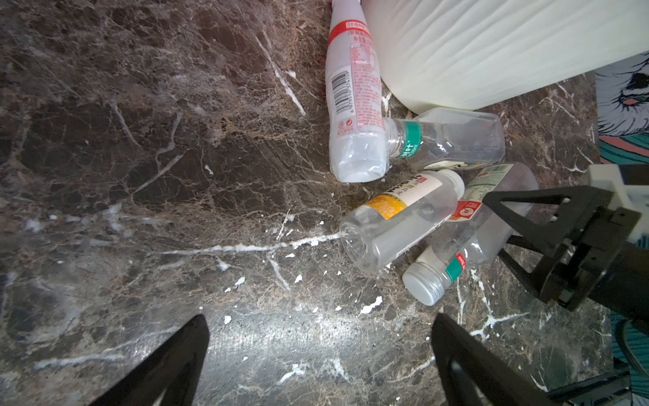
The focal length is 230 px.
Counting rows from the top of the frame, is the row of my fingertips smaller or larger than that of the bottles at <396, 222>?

larger

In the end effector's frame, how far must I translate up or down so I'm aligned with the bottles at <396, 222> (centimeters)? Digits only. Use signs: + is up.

-2.4

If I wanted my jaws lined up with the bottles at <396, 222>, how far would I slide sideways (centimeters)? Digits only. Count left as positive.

-7.0

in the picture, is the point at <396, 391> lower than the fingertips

yes

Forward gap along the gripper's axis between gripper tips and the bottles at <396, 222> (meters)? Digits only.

0.112

